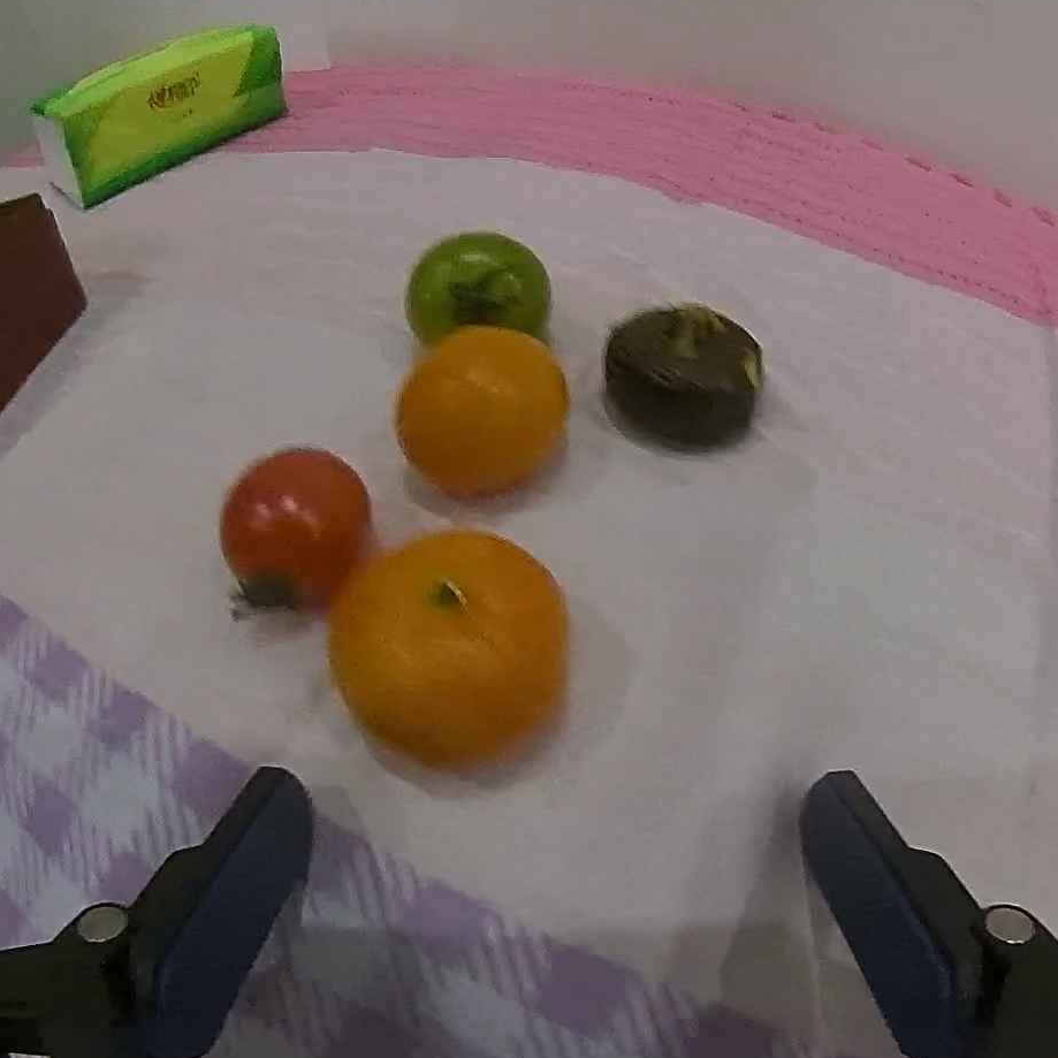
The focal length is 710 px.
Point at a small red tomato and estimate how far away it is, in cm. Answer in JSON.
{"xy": [296, 524], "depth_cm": 12.5}
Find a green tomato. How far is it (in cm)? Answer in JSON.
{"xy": [478, 288], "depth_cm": 16.1}
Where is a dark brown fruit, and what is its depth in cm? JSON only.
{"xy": [682, 377], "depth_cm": 15.4}
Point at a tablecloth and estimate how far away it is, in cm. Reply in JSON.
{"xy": [956, 610], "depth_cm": 14.2}
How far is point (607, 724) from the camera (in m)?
0.127
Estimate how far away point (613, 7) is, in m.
0.303
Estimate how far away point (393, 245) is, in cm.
22.5
